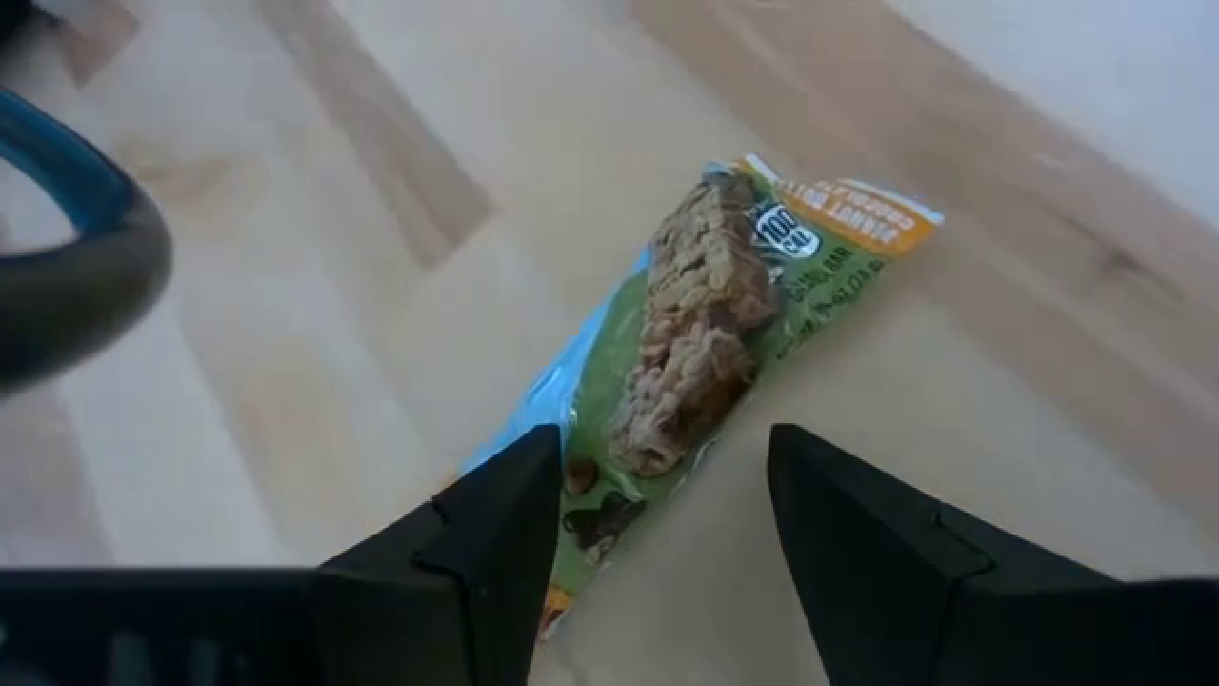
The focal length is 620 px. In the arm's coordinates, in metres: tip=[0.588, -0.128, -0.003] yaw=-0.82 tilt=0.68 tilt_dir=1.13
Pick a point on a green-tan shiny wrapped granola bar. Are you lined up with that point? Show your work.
Green-tan shiny wrapped granola bar: pixel (715, 326)
Going straight down, the gripper lands at: (671, 457)
Offset right in the image ≈ 0.011 m
Offset up in the image ≈ 0.017 m
Image right, in the arm's axes = (cos(yaw), sin(yaw)) = (cos(-0.82), sin(-0.82)) = (0.682, -0.731)
Image up, in the arm's axes = (-sin(yaw), cos(yaw)) = (0.731, 0.682)
Move = offset right * image right + offset up * image up = 0.011 * (0.682, -0.731) + 0.017 * (0.731, 0.682) = (0.020, 0.004) m
New position = tip + move = (0.588, -0.128) + (0.020, 0.004) = (0.608, -0.124) m
Distance to move = sqrt(0.020^2 + 0.004^2) = 0.02040 m
Lined up (within 0.02 m)? 0.02040 >= 0.02, so no
